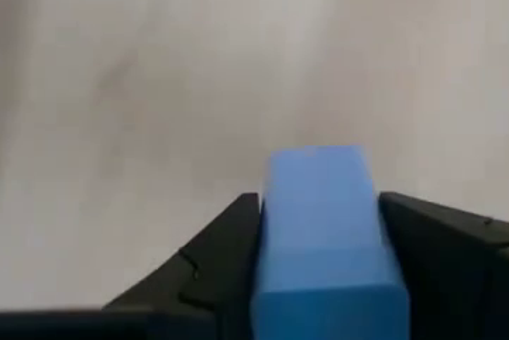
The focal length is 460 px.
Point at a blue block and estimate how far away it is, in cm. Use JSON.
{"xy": [323, 244], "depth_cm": 8.3}
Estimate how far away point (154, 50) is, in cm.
15.2
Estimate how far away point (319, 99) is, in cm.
17.2
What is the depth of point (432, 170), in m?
0.193
